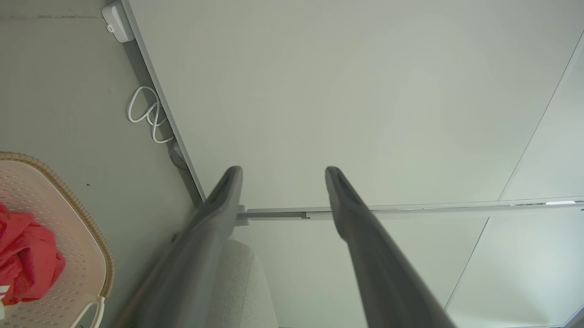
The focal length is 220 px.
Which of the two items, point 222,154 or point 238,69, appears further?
point 222,154

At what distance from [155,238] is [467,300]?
1.50m

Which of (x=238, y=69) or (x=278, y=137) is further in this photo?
(x=278, y=137)

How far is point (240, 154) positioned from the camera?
0.80m

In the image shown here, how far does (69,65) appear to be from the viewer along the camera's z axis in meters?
0.48

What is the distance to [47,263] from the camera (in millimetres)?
337

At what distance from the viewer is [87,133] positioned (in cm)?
51.8

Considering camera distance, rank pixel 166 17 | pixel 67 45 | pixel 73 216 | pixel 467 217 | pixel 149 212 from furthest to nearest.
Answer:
pixel 467 217 > pixel 149 212 > pixel 166 17 > pixel 67 45 > pixel 73 216

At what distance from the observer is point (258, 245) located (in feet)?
3.57

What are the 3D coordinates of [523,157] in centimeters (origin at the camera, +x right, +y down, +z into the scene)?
(76.6, -0.1, 70.5)

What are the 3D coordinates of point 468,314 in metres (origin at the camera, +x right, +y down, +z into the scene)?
(0.955, 0.849, 1.148)

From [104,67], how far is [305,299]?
58.09 inches

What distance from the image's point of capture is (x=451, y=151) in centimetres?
74.5

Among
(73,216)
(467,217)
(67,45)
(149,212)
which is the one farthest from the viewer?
(467,217)

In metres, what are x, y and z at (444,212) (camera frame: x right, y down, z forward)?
(0.564, 0.206, 0.814)

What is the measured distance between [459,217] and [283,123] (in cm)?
75.0

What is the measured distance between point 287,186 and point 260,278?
0.33 metres

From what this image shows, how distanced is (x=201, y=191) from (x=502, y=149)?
1115mm

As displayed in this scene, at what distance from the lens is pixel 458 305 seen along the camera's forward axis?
1.13 metres

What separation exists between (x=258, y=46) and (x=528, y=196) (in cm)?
108.9

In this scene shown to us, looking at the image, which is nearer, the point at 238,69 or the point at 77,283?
the point at 77,283

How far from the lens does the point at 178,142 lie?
78.5cm

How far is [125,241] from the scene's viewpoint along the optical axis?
23.95 inches
